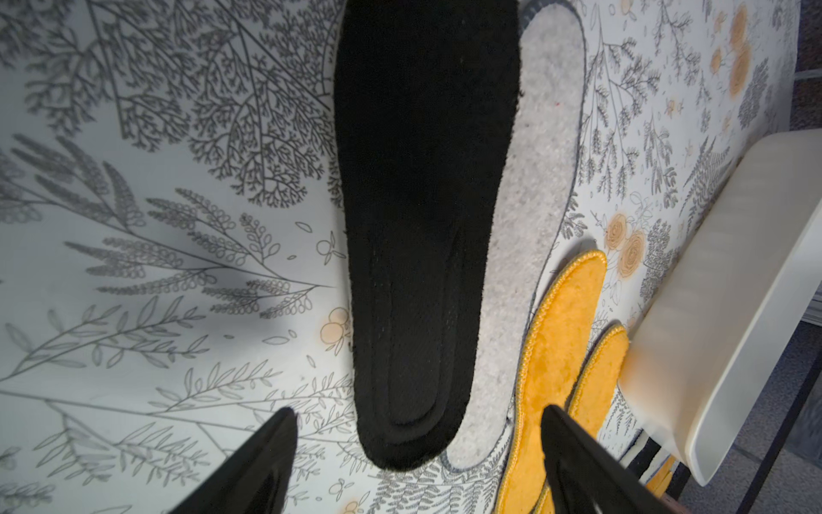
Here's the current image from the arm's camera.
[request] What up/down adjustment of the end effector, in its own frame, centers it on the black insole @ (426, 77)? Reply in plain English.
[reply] The up/down move of the end effector in its own frame that lines it up with the black insole @ (426, 77) is 9 cm up.
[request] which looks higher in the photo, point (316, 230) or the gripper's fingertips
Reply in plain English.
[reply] Point (316, 230) is higher in the photo.
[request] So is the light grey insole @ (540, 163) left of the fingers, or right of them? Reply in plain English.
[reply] Right for the light grey insole @ (540, 163).
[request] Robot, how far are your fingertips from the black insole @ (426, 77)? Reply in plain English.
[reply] My estimate: 12 cm.
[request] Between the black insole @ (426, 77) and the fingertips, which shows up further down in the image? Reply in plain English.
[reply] The fingertips are further down in the image.
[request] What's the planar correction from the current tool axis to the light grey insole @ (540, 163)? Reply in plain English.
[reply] It's 7 cm to the right and 6 cm up.
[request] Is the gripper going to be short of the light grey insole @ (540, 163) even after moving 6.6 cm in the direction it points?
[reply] yes
